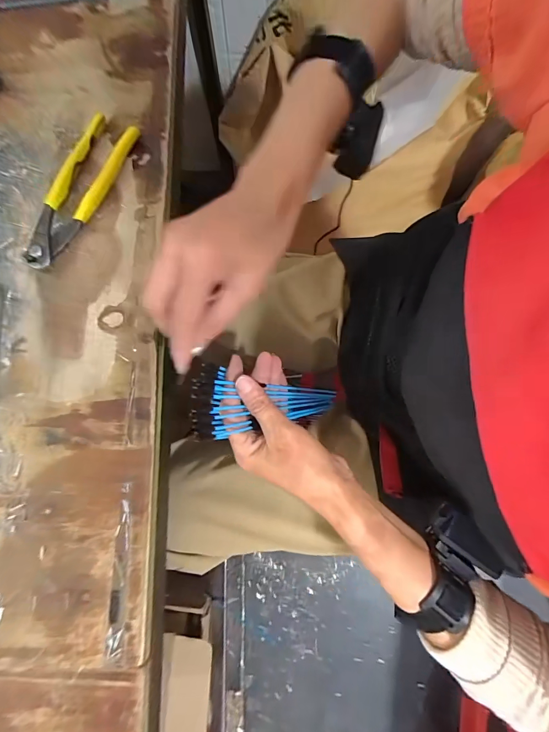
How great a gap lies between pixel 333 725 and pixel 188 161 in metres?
1.62

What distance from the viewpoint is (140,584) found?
0.909 ft

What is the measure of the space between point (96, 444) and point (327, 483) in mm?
194

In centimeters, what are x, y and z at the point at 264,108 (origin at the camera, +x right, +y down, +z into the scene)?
(-2.1, -53.5, 73.0)

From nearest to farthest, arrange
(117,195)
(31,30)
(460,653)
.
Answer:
(460,653) → (117,195) → (31,30)

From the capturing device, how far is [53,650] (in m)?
0.27

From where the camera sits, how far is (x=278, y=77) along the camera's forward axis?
0.67m

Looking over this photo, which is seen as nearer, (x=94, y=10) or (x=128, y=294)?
(x=128, y=294)

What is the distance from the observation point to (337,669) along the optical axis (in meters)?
0.98

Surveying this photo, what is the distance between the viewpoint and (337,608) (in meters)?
0.99

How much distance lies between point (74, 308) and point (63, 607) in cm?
24.6

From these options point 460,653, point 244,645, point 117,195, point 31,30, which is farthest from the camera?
point 244,645

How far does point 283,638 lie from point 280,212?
113.4 centimetres

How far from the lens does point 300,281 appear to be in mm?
410

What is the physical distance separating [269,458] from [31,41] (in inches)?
20.03

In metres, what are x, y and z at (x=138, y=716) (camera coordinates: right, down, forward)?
(-0.101, 0.260, 0.260)

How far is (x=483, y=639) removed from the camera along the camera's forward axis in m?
0.26

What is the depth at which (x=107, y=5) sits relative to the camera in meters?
0.39

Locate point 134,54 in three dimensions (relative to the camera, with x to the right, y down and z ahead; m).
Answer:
(-0.150, -0.334, 0.376)

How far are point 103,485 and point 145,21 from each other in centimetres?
48.7

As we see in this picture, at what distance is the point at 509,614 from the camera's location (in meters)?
0.28

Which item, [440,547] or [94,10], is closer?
[440,547]

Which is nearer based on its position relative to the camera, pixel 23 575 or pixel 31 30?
pixel 23 575
